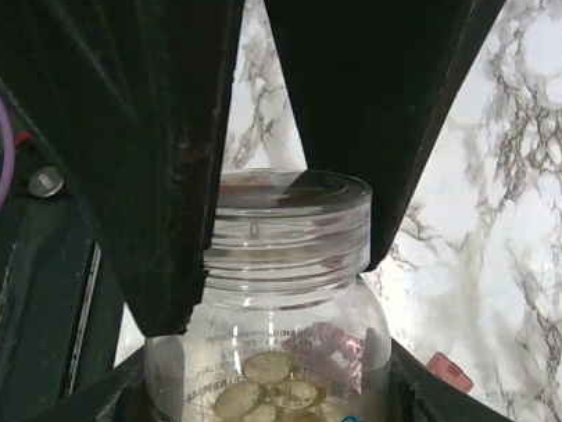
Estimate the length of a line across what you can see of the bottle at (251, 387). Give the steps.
Actual span: about 4.6 cm
Opposite edges: (149, 387), (387, 387)
Span in pixels = 387 - 149 = 238 px
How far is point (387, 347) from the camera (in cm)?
11.2
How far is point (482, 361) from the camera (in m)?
0.368
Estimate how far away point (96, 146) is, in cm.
7.8
